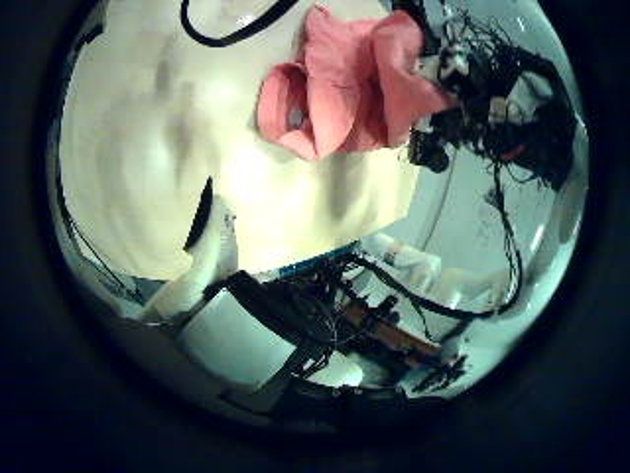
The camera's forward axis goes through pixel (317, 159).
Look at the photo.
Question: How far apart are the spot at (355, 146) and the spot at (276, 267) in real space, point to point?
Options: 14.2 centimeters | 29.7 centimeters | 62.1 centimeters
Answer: 29.7 centimeters

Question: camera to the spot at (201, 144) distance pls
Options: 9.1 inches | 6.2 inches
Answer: 6.2 inches

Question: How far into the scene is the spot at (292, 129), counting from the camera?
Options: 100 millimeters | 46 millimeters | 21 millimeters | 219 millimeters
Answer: 219 millimeters

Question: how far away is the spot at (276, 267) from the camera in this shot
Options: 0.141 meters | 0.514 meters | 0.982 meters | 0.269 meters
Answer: 0.269 meters

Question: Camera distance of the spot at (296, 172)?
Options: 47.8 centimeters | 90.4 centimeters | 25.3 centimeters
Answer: 25.3 centimeters

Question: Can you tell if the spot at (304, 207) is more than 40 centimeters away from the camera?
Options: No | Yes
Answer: No

